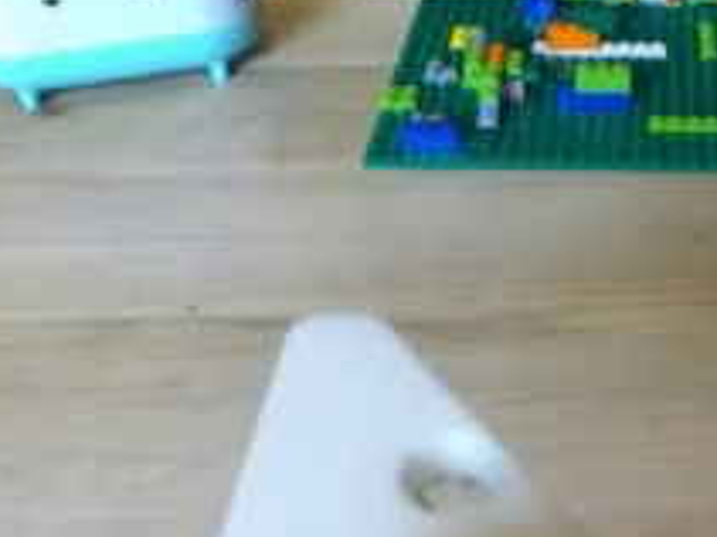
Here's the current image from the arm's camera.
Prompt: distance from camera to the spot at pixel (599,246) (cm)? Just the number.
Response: 47.0

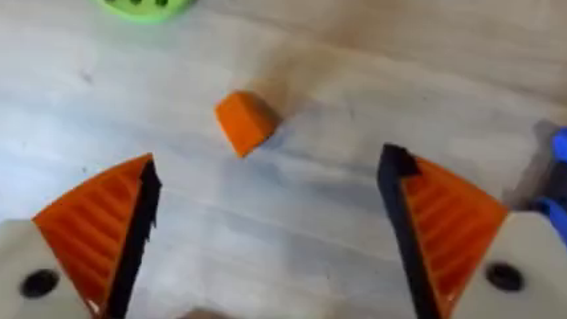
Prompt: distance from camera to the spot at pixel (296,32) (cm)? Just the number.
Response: 36.2

